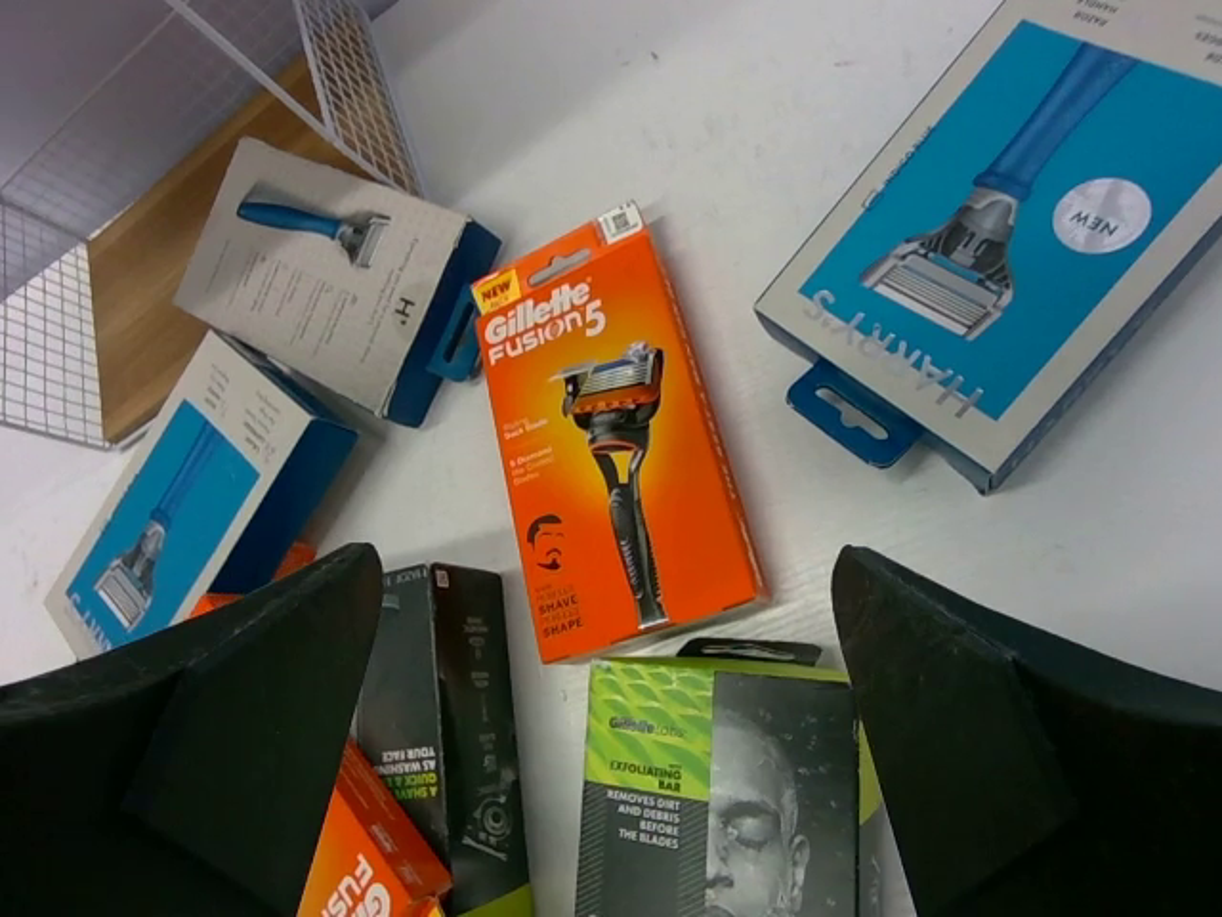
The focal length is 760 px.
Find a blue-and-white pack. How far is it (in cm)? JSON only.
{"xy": [1041, 201], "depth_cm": 26.6}
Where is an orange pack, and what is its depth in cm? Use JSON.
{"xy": [634, 543], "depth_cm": 31.5}
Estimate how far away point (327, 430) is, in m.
0.38
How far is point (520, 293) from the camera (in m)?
0.38
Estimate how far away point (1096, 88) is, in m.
0.27
